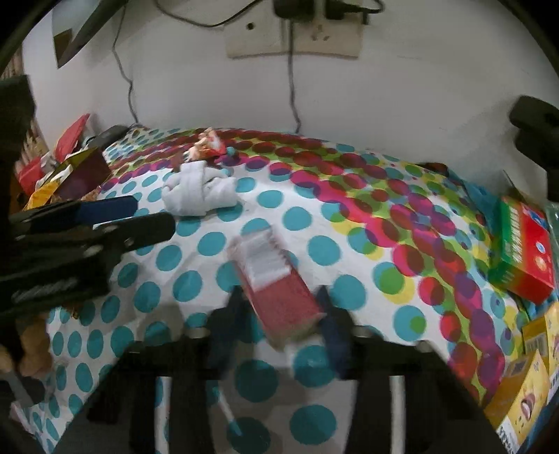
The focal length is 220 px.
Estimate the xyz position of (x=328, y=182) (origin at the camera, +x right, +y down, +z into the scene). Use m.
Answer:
(0.048, -0.052, 0.197)

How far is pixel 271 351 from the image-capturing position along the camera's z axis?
0.108m

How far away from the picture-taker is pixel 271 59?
0.199m

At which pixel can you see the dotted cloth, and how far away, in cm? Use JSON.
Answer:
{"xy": [314, 217], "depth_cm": 17.0}

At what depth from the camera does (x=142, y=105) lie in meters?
0.332

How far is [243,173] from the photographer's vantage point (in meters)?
0.216

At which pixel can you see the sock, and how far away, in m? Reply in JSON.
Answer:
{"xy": [198, 190], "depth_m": 0.159}

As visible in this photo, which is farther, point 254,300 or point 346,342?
point 254,300

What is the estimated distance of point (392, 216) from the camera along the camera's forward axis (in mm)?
165

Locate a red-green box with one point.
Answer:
[524, 251]

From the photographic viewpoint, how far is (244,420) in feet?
0.270

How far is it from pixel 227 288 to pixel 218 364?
7.1cm

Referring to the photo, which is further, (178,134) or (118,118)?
(118,118)

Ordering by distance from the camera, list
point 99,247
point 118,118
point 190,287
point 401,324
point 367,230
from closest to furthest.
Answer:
point 99,247 → point 401,324 → point 190,287 → point 367,230 → point 118,118

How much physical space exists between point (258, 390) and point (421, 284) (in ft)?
0.411

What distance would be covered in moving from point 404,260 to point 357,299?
0.050m

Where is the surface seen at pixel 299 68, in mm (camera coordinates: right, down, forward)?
(25, -201, 198)

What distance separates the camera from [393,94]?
0.175 m

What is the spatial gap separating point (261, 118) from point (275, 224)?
0.195 metres

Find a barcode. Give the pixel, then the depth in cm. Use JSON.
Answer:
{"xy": [275, 279], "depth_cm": 10.4}

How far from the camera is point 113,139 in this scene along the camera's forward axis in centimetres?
35.6
